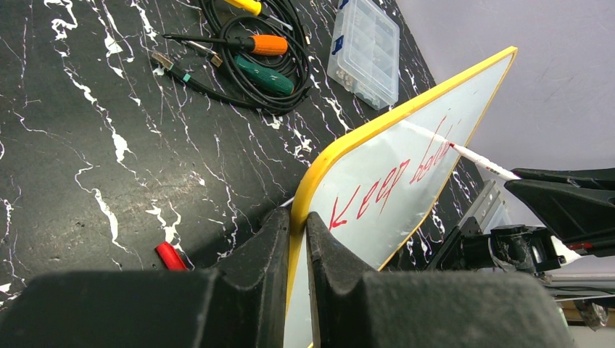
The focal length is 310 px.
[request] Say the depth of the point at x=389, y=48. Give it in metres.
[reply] 0.586 m
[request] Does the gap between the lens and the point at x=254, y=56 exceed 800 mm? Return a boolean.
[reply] False
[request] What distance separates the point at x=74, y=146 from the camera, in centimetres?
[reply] 27.3 cm
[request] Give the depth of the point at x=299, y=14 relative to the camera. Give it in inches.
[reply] 20.4 in
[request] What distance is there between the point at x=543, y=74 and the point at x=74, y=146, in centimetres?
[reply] 82.3 cm
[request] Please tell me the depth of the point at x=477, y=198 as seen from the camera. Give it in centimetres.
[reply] 73.2 cm
